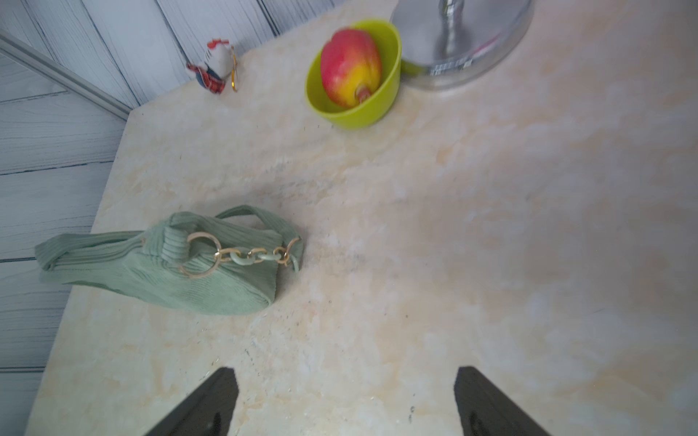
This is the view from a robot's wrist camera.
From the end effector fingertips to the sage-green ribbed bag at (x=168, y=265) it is 15.7 centimetres.
